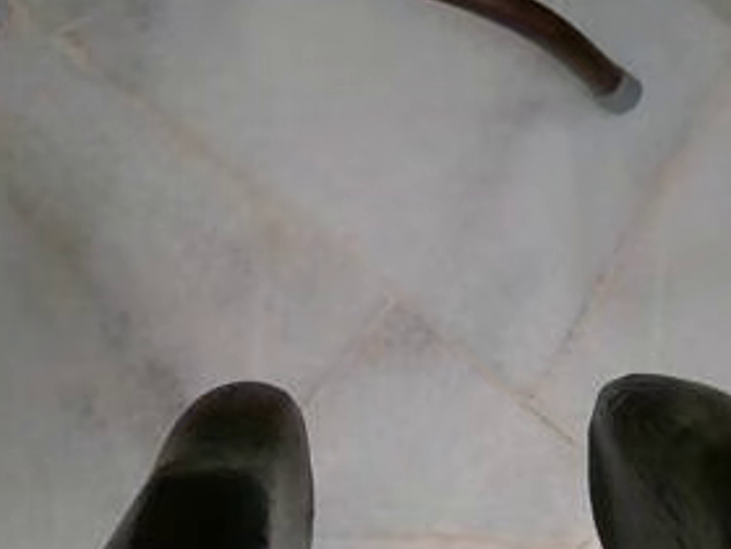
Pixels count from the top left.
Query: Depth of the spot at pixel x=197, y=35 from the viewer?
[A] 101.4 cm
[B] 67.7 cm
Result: B
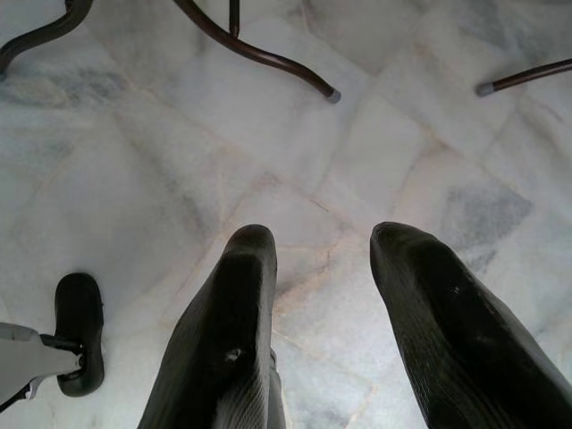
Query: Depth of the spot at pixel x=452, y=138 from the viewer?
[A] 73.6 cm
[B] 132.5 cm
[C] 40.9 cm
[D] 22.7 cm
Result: A
